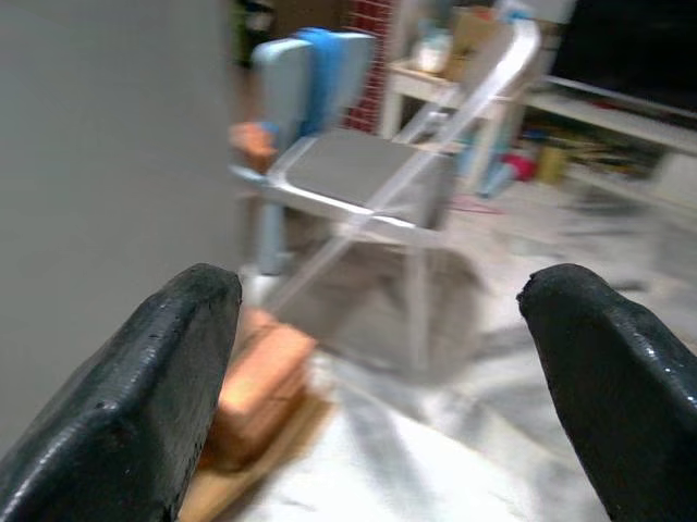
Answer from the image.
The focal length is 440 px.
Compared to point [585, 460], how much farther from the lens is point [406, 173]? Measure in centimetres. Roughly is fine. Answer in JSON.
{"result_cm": 72}
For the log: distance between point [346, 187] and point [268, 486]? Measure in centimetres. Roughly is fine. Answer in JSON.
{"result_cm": 61}
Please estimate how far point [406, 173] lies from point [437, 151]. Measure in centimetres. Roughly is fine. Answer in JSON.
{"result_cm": 7}
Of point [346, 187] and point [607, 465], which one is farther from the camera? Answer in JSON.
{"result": "point [346, 187]"}
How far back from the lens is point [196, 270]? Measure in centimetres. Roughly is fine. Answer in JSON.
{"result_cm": 9}
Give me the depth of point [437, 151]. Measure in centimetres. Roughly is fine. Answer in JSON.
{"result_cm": 77}
